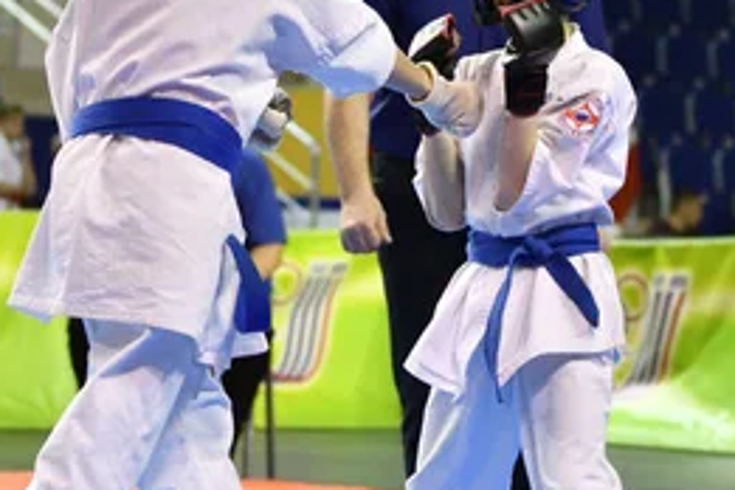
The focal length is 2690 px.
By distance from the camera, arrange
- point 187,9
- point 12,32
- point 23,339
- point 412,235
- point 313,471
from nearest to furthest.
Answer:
point 187,9 < point 412,235 < point 313,471 < point 23,339 < point 12,32

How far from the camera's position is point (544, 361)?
498 centimetres

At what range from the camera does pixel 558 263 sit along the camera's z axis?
5075 mm

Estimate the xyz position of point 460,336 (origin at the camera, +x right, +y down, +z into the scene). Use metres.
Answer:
(0.18, 0.17, 5.12)

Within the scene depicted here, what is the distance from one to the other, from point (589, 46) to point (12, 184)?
957 centimetres

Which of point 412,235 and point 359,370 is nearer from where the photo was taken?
point 412,235

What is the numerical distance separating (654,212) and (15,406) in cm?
522

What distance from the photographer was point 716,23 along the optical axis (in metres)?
20.8

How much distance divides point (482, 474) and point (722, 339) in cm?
834

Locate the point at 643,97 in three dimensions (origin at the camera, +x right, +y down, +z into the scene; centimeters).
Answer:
(199, -107, 1938)

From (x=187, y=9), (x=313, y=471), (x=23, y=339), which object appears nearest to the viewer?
(x=187, y=9)

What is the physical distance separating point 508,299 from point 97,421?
0.92 meters

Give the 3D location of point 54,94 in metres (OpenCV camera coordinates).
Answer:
(-0.55, -0.27, 4.81)

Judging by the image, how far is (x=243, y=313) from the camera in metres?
4.70

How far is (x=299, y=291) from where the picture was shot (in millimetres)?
14369

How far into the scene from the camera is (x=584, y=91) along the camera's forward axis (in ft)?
16.6

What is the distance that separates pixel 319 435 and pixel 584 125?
8934 millimetres

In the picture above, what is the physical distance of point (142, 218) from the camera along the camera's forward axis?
451cm

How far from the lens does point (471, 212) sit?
5.16 m

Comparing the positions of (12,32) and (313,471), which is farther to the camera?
(12,32)

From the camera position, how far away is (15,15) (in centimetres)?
1741

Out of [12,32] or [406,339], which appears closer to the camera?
[406,339]

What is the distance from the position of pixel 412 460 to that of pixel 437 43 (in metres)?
1.62
